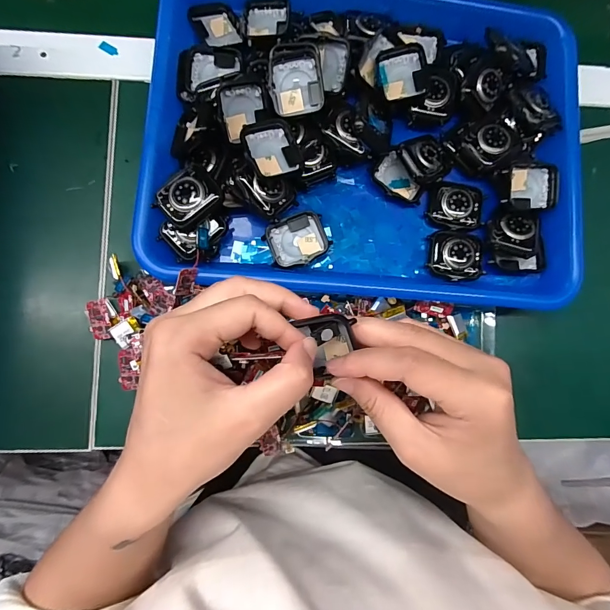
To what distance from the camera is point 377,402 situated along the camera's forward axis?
0.654 ft

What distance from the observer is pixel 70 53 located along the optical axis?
0.989 ft

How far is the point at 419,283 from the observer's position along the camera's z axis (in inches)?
11.41

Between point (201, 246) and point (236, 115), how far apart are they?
0.332 ft

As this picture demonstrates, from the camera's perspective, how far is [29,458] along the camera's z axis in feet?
2.172

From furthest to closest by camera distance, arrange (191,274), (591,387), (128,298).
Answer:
(591,387) → (128,298) → (191,274)

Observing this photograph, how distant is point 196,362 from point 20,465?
709mm

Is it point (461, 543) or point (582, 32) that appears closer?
point (461, 543)

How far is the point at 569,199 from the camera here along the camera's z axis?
286 millimetres

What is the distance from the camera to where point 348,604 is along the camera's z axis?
0.663 ft

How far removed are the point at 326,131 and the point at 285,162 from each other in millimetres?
39

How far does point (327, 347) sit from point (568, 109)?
0.919ft

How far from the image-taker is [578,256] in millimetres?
281

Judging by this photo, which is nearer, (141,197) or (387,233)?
(141,197)

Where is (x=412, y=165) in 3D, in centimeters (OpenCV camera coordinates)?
(8.0, -10.5, 27.5)

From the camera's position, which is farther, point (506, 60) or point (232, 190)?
point (506, 60)

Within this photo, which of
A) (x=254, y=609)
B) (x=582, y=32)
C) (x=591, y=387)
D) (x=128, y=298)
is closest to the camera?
(x=254, y=609)

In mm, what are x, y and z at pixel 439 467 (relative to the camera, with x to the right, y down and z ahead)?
(69, 83, 192)

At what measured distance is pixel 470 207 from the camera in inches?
11.38

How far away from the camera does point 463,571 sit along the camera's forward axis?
0.748 feet

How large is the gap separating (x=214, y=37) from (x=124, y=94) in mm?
89

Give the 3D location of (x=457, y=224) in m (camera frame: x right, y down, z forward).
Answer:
(0.118, -0.063, 0.288)

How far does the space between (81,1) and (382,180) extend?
6.930 ft
